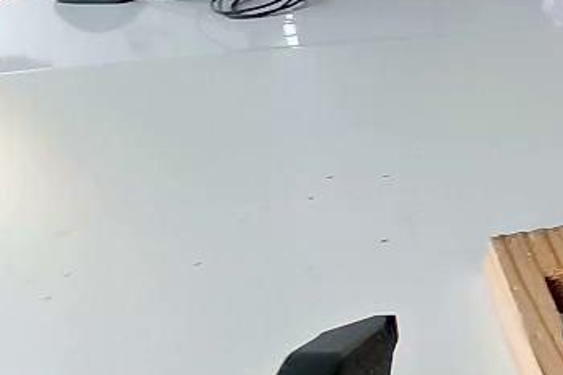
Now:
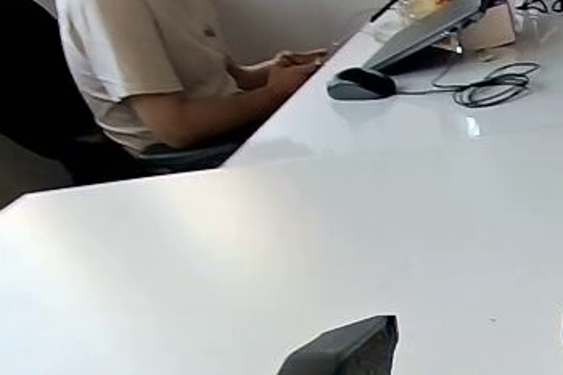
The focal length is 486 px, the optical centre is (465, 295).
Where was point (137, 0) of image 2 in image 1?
out of view
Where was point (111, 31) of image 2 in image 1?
out of view
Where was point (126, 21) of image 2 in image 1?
out of view
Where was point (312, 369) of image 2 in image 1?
on the gripper
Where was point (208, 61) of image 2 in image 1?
out of view
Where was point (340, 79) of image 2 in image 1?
out of view
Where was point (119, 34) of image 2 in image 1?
out of view
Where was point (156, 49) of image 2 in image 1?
out of view
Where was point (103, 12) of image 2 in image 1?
out of view
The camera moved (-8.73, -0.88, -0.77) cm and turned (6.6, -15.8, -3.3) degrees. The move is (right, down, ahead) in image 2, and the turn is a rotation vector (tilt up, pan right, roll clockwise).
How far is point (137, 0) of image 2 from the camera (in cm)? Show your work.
Same point in image 1: out of view, so can't triangulate
Estimated depth ~ 92.5 cm
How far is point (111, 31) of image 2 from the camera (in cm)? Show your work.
Same point in image 1: out of view, so can't triangulate
Estimated depth ~ 90.3 cm
